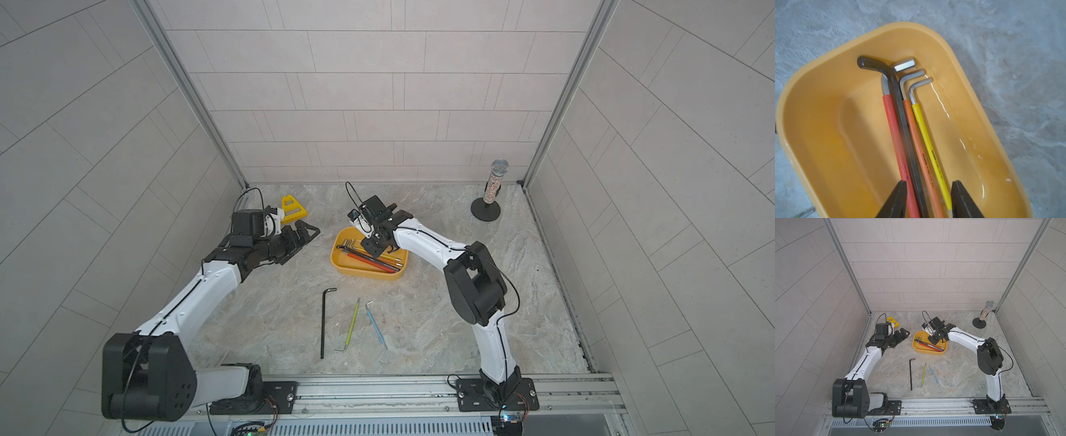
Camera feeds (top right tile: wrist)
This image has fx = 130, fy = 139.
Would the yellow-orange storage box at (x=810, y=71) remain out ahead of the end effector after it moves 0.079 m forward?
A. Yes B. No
B.
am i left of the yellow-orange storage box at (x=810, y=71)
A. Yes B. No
B.
